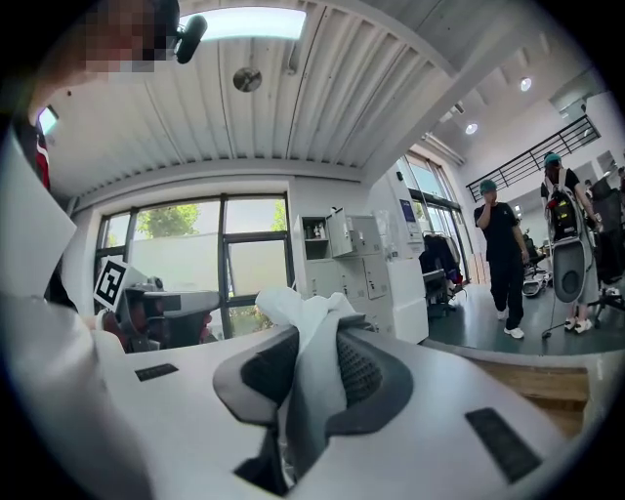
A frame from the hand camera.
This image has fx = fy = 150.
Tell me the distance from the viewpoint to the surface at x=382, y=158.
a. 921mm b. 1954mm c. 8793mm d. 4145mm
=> b. 1954mm
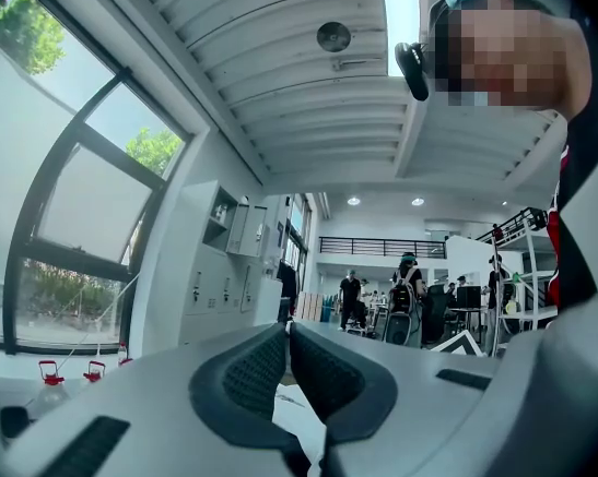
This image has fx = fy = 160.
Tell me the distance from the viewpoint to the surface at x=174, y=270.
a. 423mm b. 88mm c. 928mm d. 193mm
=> c. 928mm
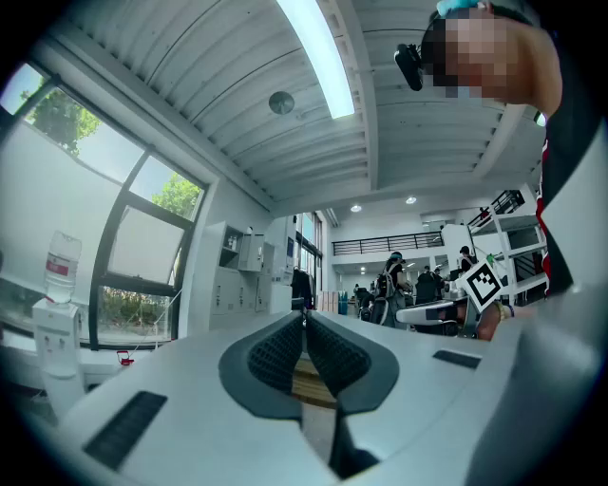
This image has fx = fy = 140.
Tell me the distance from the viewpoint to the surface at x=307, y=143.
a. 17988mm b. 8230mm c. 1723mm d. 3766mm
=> c. 1723mm
